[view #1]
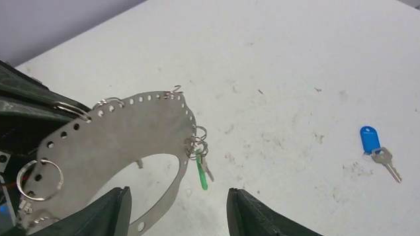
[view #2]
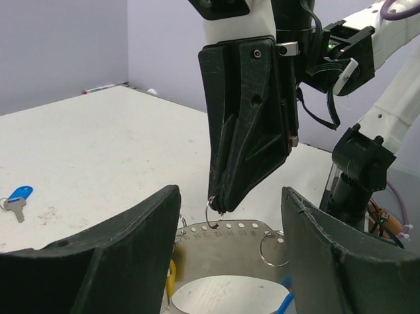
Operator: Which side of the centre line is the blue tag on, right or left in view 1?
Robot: right
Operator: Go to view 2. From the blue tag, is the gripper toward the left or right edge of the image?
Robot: right
